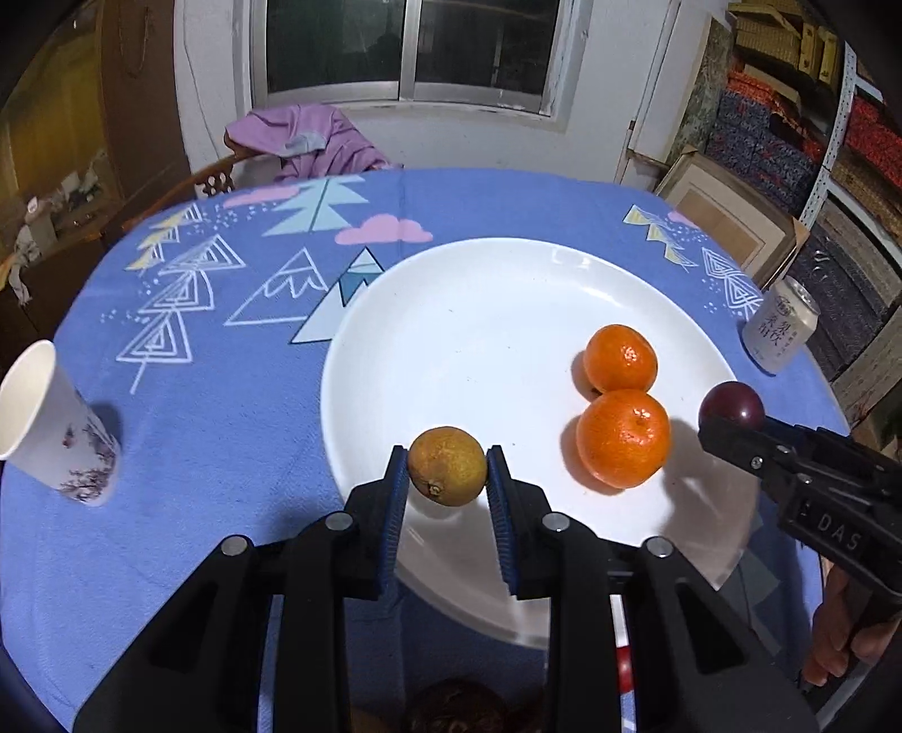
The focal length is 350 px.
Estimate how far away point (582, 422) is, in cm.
15.2
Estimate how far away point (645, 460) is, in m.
0.132
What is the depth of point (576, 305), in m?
0.238
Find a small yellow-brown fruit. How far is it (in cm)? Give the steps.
Position in the image: (447, 472)
Endpoints: (447, 426), (447, 506)
Apparent size = 506 - 426 = 80 px
True size ~ 2.6 cm
Distance from the camera = focal length * true size / apparent size = 350 * 2.6 / 80 = 11.4 cm
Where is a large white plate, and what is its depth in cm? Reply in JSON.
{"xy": [480, 316], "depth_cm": 22.3}
